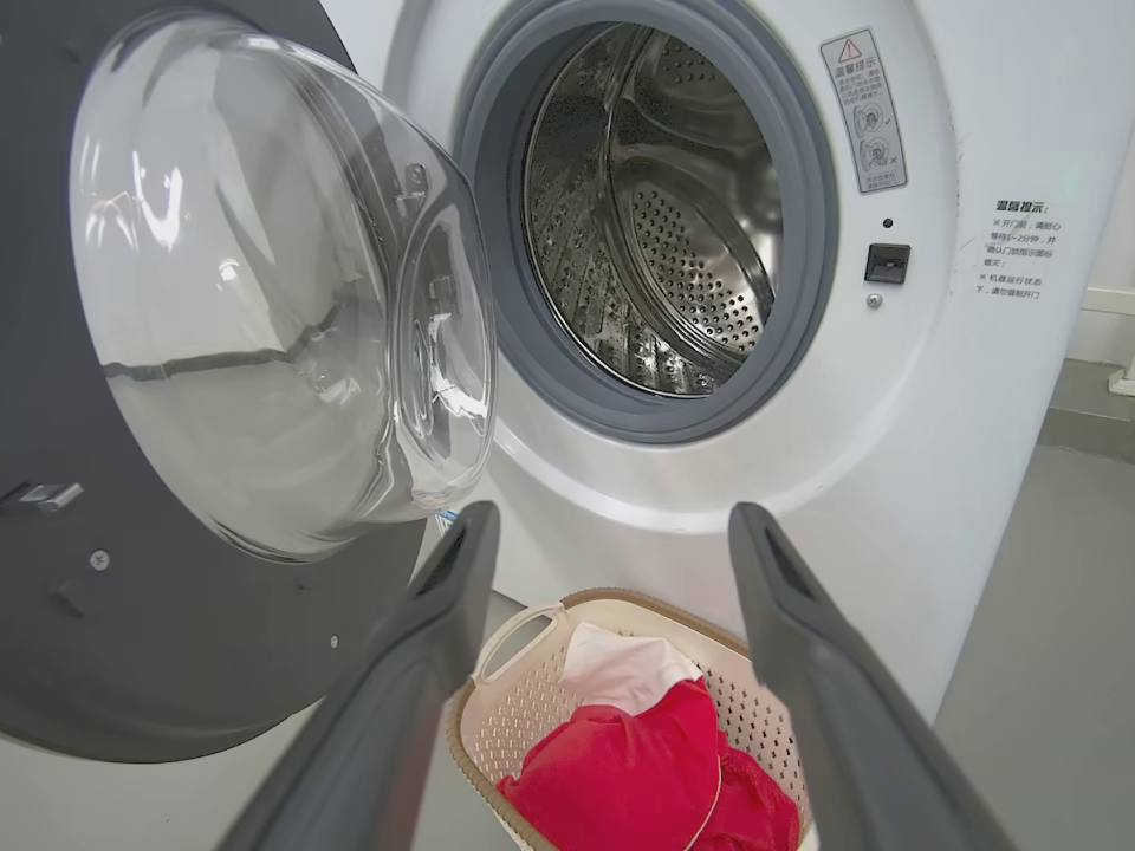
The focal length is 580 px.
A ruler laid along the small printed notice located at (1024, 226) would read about 4.7 cm.
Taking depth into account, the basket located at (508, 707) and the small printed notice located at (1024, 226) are 50.8 cm apart.
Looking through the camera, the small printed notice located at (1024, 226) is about 27.0 cm away.
